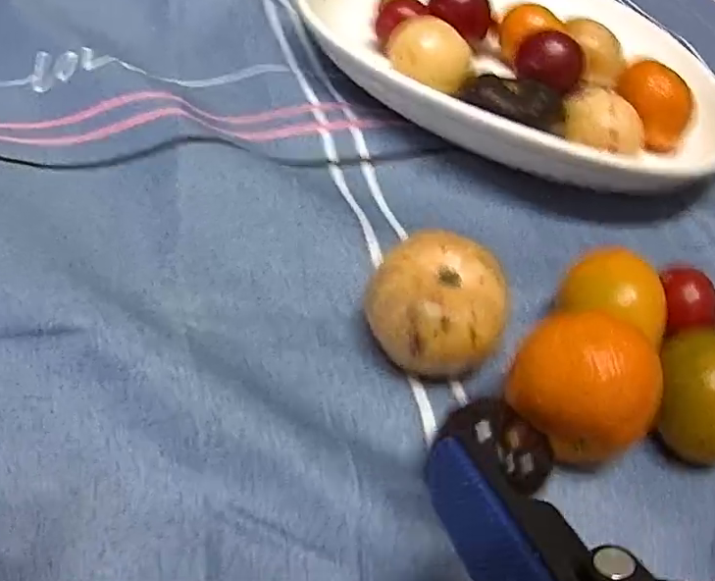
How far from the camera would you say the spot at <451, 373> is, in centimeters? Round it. 17 cm
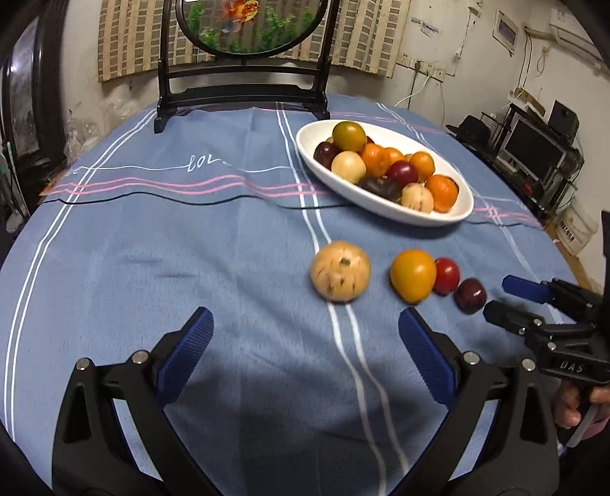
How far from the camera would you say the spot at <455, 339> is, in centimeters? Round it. 15 cm
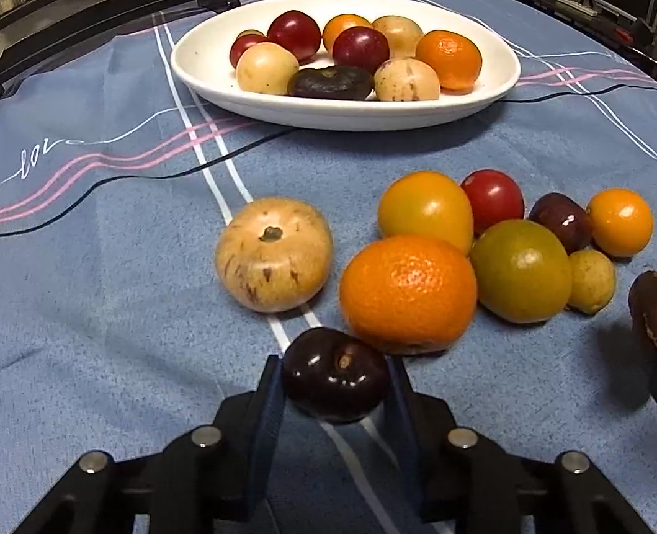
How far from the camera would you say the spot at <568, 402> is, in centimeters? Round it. 11 cm
